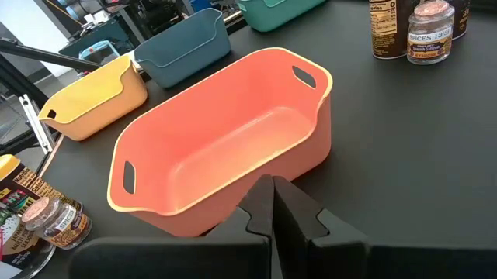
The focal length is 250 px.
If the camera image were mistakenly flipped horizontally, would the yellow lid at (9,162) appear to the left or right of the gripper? right
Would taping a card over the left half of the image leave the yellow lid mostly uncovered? no
